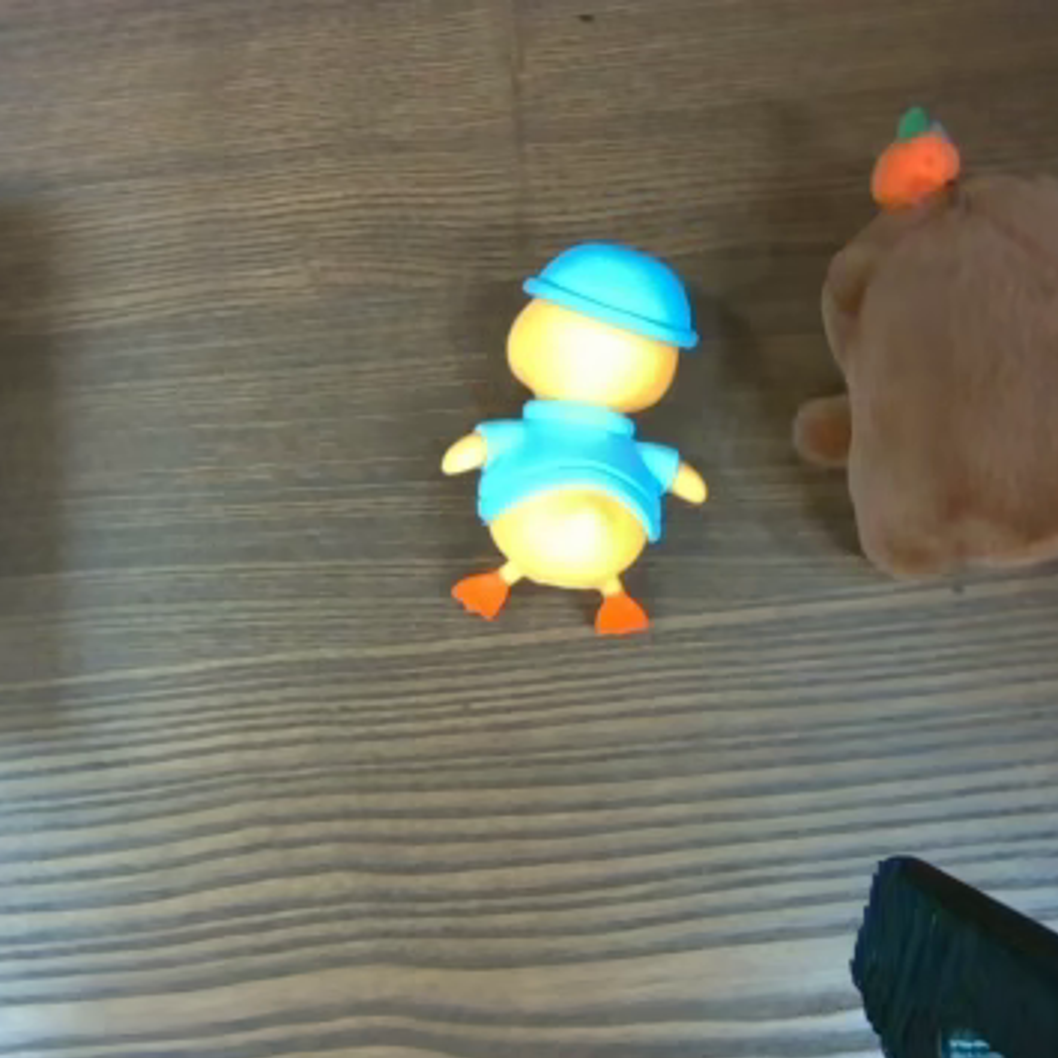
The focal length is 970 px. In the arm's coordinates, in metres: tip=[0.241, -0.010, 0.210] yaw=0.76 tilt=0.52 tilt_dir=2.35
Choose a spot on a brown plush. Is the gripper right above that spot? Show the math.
Brown plush: pixel (1023, 431)
Where the gripper would land: (418, 704)
Gap right in the picture ≈ 0.153 m
Gap up in the picture ≈ 0.075 m
Picture right, in the arm's axes = (cos(yaw), sin(yaw)) = (cos(0.76), sin(0.76)) = (0.725, 0.689)
Picture up, in the arm's axes = (-sin(yaw), cos(yaw)) = (-0.689, 0.725)
Move = gap right × picture right + gap up × picture up = 0.153 × (0.725, 0.689) + 0.075 × (-0.689, 0.725) = (0.059, 0.160) m
New position = tip + move = (0.241, -0.010) + (0.059, 0.160) = (0.300, 0.150) m
Length of the move = √(0.059² + 0.160²) = 0.171 m
Lined up (within 0.02 m)? 0.171 ≥ 0.02, so no
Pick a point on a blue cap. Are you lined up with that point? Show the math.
Blue cap: pixel (605, 279)
Where the gripper would land: (418, 704)
Gap right in the picture ≈ 0.054 m
Gap up in the picture ≈ 0.125 m
Picture right, in the arm's axes = (cos(yaw), sin(yaw)) = (cos(0.76), sin(0.76)) = (0.725, 0.689)
Picture up, in the arm's axes = (-sin(yaw), cos(yaw)) = (-0.689, 0.725)
Move = gap right × picture right + gap up × picture up = 0.054 × (0.725, 0.689) + 0.125 × (-0.689, 0.725) = (-0.047, 0.128) m
New position = tip + move = (0.241, -0.010) + (-0.047, 0.128) = (0.194, 0.118) m
Length of the move = √((-0.047)² + 0.128²) = 0.136 m
Lined up (within 0.02 m)? 0.136 ≥ 0.02, so no
